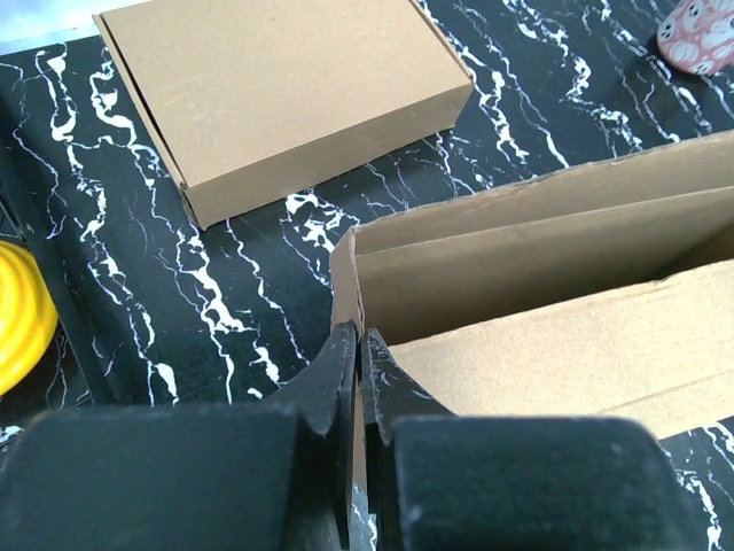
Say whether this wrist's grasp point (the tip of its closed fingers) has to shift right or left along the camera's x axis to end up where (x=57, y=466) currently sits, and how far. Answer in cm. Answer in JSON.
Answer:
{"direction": "left", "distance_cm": 2.0}

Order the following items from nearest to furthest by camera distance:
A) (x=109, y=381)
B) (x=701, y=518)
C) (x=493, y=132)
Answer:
(x=109, y=381) → (x=701, y=518) → (x=493, y=132)

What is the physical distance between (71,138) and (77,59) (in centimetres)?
8.9

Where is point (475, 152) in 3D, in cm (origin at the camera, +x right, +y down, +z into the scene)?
(10.4, -12.4, 43.4)

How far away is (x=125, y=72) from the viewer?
34.0 cm

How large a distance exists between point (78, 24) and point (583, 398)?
528 millimetres

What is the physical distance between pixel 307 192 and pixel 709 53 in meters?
0.467

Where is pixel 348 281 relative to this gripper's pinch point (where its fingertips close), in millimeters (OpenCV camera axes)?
(-5, -19, 12)

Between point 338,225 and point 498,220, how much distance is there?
0.217 m

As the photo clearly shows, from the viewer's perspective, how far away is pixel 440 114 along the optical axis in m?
0.405

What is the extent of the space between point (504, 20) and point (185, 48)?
0.356 meters

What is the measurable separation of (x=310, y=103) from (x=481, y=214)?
22.5 centimetres

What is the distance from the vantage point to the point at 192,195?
321 millimetres

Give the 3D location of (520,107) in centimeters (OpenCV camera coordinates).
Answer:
(15.7, -17.9, 46.2)

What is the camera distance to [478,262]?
208 mm

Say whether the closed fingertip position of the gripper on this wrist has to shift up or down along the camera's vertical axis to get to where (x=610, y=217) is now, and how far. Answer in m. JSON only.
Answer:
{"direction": "up", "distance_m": 0.048}

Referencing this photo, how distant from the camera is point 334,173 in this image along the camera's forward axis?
39.6cm

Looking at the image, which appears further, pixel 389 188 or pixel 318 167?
pixel 389 188

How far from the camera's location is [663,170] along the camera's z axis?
0.602 ft

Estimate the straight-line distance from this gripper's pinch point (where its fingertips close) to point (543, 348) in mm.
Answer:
71

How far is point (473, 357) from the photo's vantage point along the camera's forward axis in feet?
0.539

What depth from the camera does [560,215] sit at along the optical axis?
0.635 feet

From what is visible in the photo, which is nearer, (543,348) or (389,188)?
(543,348)

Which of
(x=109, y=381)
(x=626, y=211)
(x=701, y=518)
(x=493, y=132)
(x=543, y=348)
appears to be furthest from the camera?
(x=493, y=132)

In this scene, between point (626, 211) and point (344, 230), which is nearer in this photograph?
point (626, 211)

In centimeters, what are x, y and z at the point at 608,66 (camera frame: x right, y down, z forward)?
(27.3, -24.3, 50.3)

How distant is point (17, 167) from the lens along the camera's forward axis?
0.365 metres
